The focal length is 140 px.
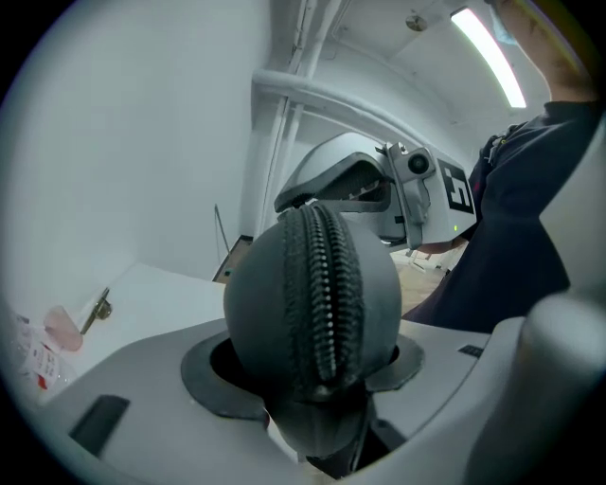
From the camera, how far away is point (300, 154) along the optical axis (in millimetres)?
1743

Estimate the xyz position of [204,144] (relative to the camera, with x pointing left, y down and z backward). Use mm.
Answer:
(633, -621, -696)

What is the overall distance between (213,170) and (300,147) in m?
1.233

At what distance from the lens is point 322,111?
1423 mm

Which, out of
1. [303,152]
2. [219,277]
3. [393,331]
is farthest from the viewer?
[303,152]

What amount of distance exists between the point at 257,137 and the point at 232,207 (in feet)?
3.220

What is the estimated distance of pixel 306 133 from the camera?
161.9 cm

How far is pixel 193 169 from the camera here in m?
0.669

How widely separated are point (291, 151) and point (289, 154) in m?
0.053

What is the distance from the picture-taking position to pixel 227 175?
1220mm

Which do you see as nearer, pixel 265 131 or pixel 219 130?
pixel 219 130

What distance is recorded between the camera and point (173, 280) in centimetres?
36.7

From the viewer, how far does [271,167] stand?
1.610 m

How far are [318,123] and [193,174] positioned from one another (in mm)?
1706

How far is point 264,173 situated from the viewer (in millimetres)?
1621

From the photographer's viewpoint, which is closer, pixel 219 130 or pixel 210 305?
pixel 210 305

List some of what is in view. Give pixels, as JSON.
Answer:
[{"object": "glasses case", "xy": [317, 304]}]

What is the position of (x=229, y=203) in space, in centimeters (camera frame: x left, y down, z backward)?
(82.6, -42.7, -144.4)
